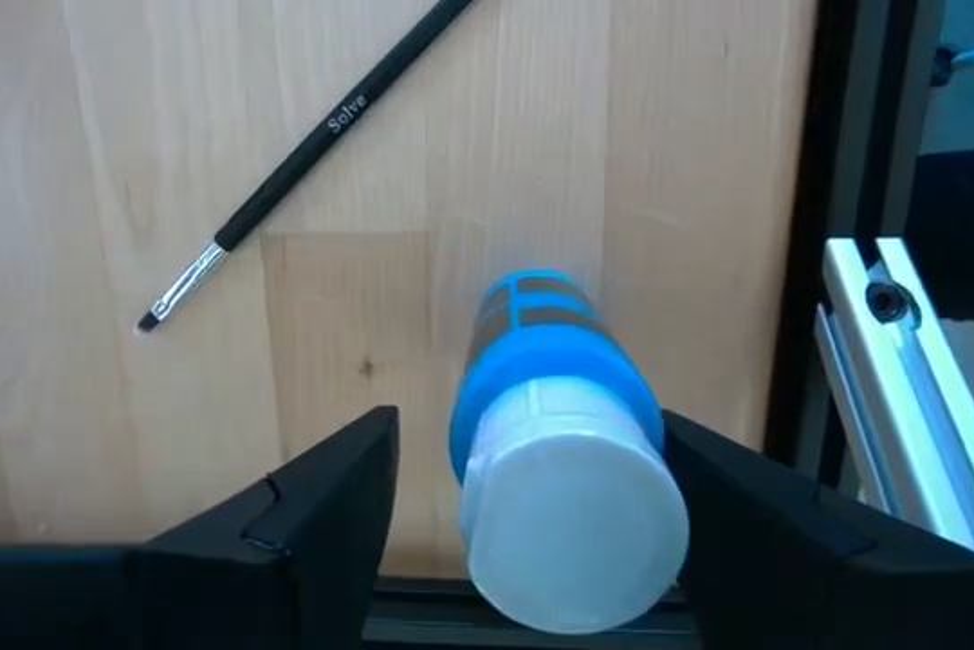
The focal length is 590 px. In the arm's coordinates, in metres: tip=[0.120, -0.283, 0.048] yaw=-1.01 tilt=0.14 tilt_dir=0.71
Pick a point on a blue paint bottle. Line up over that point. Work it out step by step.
Blue paint bottle: pixel (554, 459)
Going straight down, the gripper lands at: (519, 432)
Error right in the image ≈ 0.001 m
Error up in the image ≈ 0.013 m (as if seen from straight overhead; perspective puts the point's pixel below the landing spot)
Image right, in the arm's axes = (cos(yaw), sin(yaw)) = (cos(-1.01), sin(-1.01)) = (0.532, -0.847)
Image up, in the arm's axes = (-sin(yaw), cos(yaw)) = (0.847, 0.532)
Move = error right × image right + error up × image up = 0.001 × (0.532, -0.847) + 0.013 × (0.847, 0.532) = (0.012, 0.006) m
Target = tip + move = (0.120, -0.283) + (0.012, 0.006) = (0.132, -0.277) m
Length of the move = √(0.012² + 0.006²) = 0.013 m
Lined up to begin with (within 0.02 m)? 0.013 < 0.02, so yes
